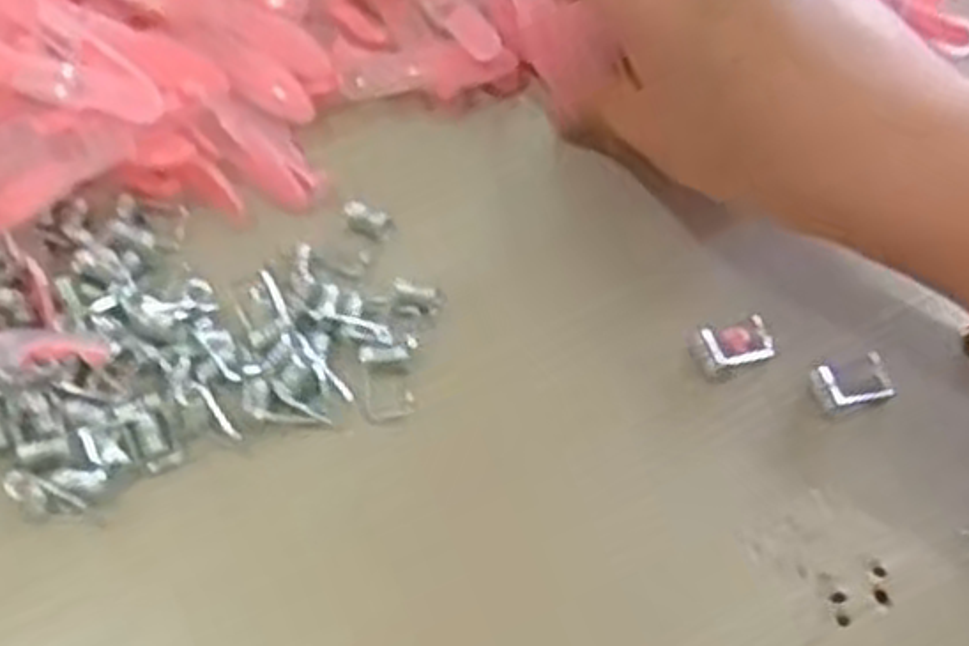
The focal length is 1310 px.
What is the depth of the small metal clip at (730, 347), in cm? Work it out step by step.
Endpoints: (696, 356), (773, 337)
Physical span ≈ 2.3 cm
Span in pixels = √((773 - 696)² + (356 - 337)²) = 79 px
Depth = focal length × physical span / span in pixels = 1310 × 2.3 / 79 = 38.1 cm
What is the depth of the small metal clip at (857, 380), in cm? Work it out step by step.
Endpoints: (812, 392), (889, 376)
Physical span ≈ 2.2 cm
Span in pixels = √((889 - 812)² + (392 - 376)²) = 79 px
Depth = focal length × physical span / span in pixels = 1310 × 2.2 / 79 = 36.5 cm
